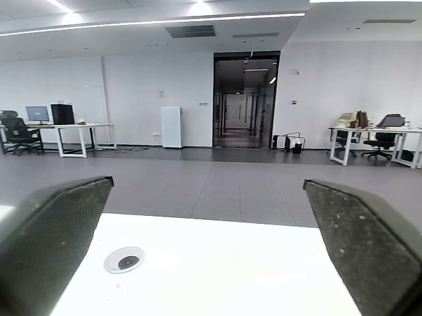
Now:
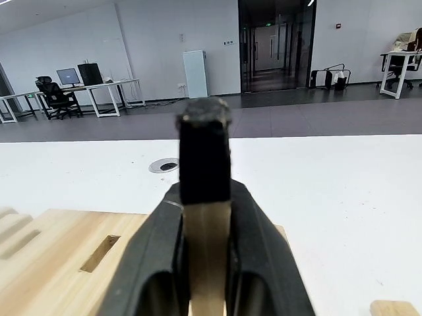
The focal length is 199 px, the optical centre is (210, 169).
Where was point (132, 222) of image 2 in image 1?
out of view
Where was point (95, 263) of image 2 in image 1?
out of view
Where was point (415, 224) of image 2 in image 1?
out of view
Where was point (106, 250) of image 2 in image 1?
out of view
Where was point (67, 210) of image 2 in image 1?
out of view
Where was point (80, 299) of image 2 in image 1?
out of view
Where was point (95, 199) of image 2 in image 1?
out of view
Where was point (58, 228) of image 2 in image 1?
out of view
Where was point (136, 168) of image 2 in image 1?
[88, 262]
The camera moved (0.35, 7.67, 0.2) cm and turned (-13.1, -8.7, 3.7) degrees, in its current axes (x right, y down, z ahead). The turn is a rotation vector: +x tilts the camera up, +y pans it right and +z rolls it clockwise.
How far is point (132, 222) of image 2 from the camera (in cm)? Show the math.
Match in image 1: out of view, so can't triangulate
Estimated depth ≈ 18.0 cm
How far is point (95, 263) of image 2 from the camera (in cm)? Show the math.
Match in image 1: out of view, so can't triangulate
Estimated depth ≈ 15.1 cm
